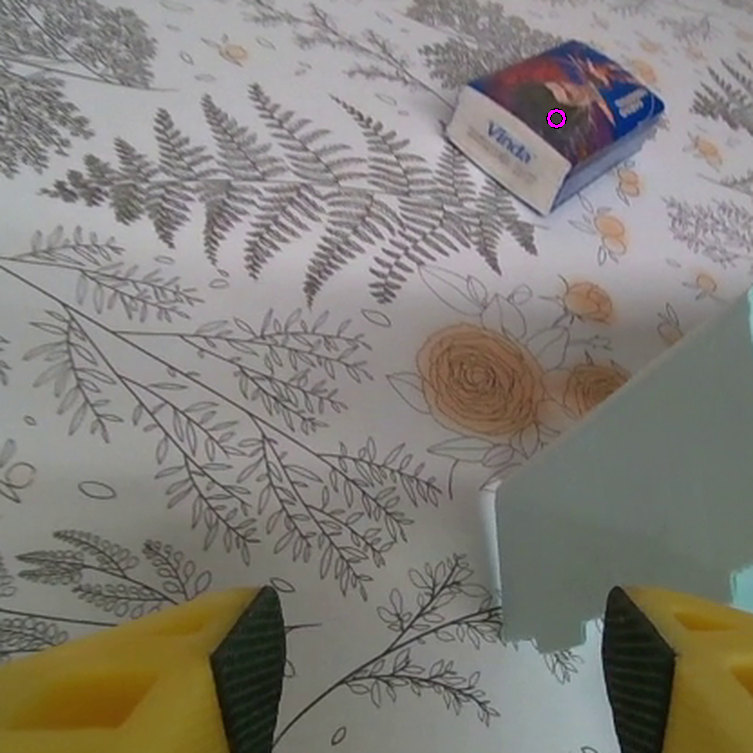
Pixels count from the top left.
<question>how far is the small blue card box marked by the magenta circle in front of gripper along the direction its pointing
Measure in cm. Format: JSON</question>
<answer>{"estimate_cm": 19.4}</answer>
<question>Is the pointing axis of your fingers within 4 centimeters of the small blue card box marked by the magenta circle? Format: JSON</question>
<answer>{"estimate": false}</answer>
